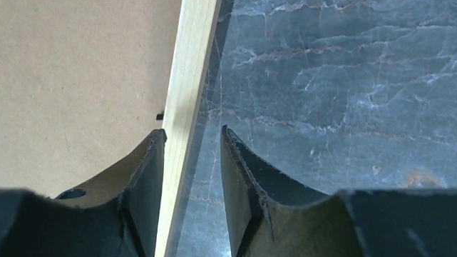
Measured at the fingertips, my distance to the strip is 3.5 centimetres.
